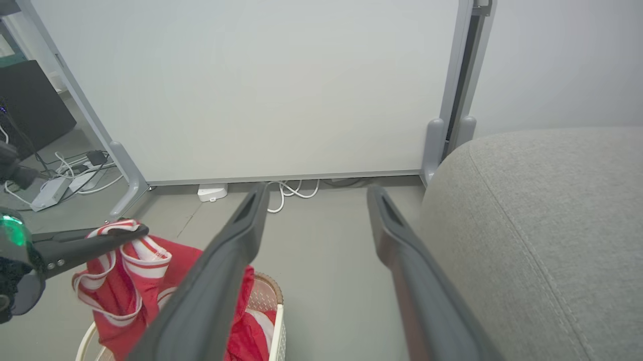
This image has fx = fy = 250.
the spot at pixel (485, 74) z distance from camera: 55.2 cm
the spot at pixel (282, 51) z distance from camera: 55.5 cm
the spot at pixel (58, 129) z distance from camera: 150.4 cm
